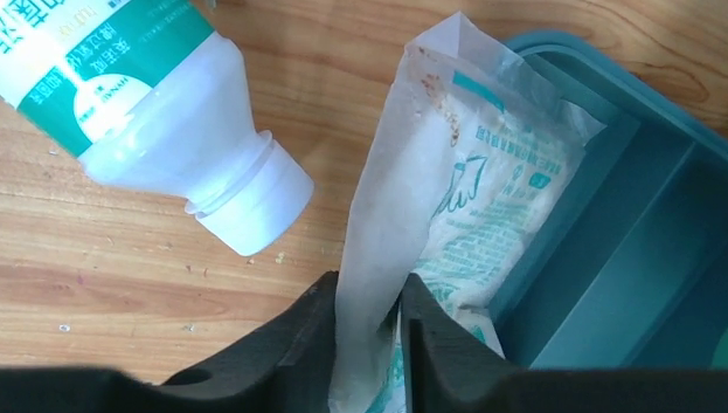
Of the two, the spot at (410, 300) and the spot at (552, 287), which is closest to the camera?
=> spot at (410, 300)
Find the depth of the spot at (693, 132). I need it in m. Round it. Leave out the unit.
=> 0.15
How far do you reckon the spot at (693, 132) is from the spot at (660, 252)? I need it in m. Round it. Leave out the unit.
=> 0.07
Which sits further from the lens, the spot at (178, 269) or the spot at (660, 252)?
=> spot at (660, 252)
Is the spot at (192, 100) more than 0.04 m from where the picture was taken?
=> yes
Quick check: how far is the spot at (385, 252) from the spot at (552, 287)? I need it in m. Round it. Leave out the unit.
=> 0.09
